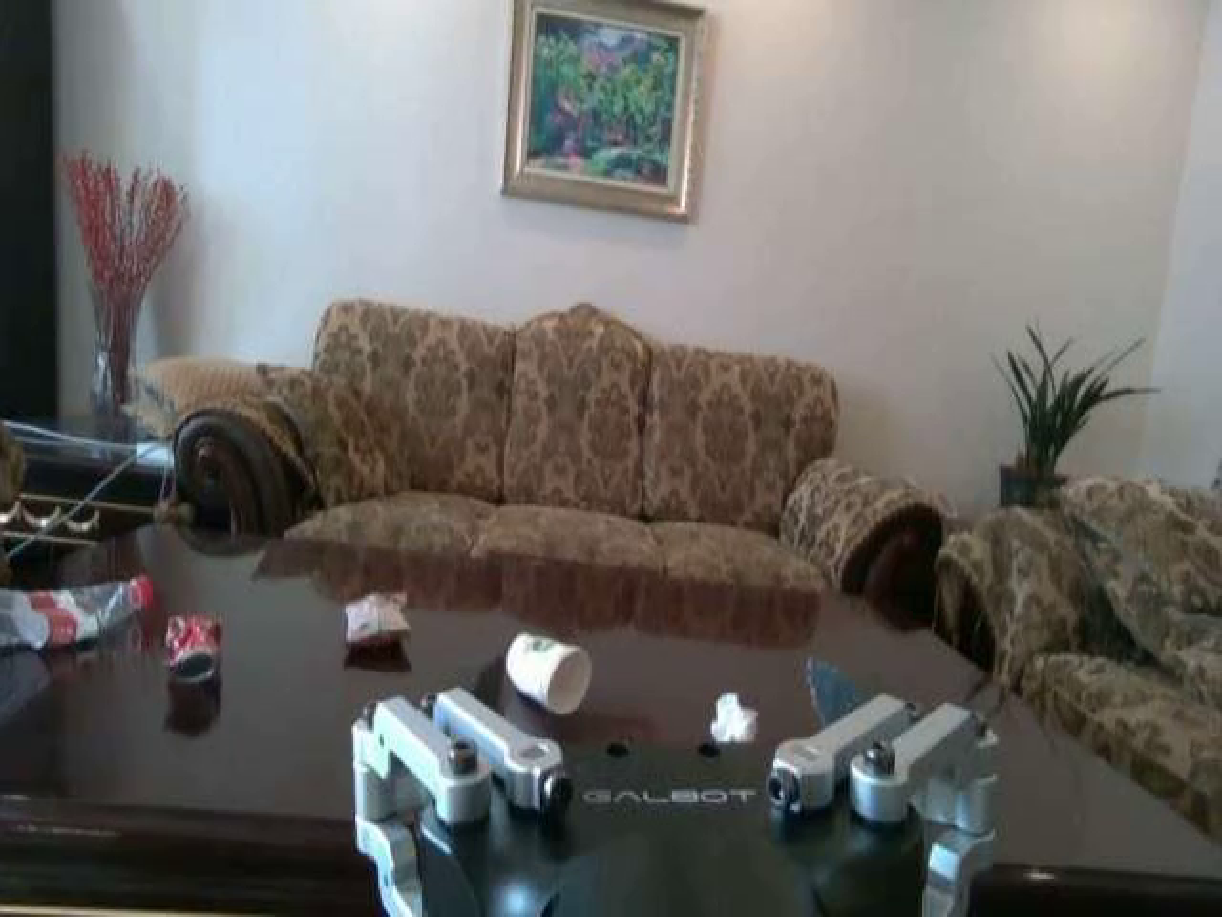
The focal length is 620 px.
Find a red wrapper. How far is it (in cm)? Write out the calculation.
Position in the image: (193, 639)
Edges: (167, 648), (218, 648)
Size in the image = 218 - 167 = 51 px
True size ≈ 6.1 cm
Distance = focal length * true size / size in the image = 620 * 6.1 / 51 = 74.2 cm
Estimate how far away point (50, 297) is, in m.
2.517
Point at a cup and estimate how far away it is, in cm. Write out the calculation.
Position in the image: (548, 669)
Edges: (506, 655), (587, 688)
Size in the image = sqrt((587 - 506)^2 + (688 - 655)^2) = 87 px
True size ≈ 12.1 cm
Distance = focal length * true size / size in the image = 620 * 12.1 / 87 = 86.2 cm
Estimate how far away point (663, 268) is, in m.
2.700
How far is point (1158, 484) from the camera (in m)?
1.528
